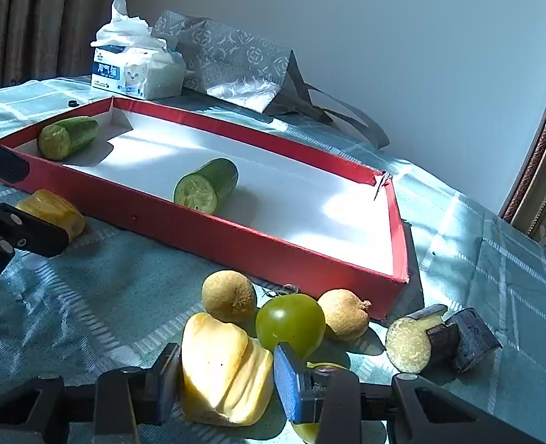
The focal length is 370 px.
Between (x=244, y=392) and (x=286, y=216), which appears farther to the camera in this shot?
(x=286, y=216)

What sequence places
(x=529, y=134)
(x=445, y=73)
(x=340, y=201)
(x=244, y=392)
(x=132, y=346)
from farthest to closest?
(x=445, y=73) → (x=529, y=134) → (x=340, y=201) → (x=132, y=346) → (x=244, y=392)

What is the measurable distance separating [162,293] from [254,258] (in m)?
0.058

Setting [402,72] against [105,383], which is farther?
[402,72]

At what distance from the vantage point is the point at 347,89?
0.802 metres

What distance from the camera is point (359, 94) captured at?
79.1cm

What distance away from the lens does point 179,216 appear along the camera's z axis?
0.724 ft

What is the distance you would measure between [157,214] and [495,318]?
287 mm

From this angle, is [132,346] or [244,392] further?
[132,346]

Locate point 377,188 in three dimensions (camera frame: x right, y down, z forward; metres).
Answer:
(0.108, -0.035, 0.375)

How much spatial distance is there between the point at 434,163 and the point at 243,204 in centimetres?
58.5

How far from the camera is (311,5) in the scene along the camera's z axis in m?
0.780

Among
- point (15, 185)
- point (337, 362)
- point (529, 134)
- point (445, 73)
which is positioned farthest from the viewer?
point (445, 73)

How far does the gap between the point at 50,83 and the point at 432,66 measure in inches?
28.86

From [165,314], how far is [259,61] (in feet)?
1.601

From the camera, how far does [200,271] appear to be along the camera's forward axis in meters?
0.225

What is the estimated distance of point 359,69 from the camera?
77.4 cm

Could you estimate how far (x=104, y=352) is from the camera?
0.494 feet

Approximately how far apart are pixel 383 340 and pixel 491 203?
629mm

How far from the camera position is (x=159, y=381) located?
3.54 inches

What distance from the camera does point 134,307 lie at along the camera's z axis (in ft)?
0.598

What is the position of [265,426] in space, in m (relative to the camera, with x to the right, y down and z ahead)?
(-0.001, 0.087, 0.143)

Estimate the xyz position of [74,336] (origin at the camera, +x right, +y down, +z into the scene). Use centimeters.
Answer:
(-9.3, 5.3, 15.2)
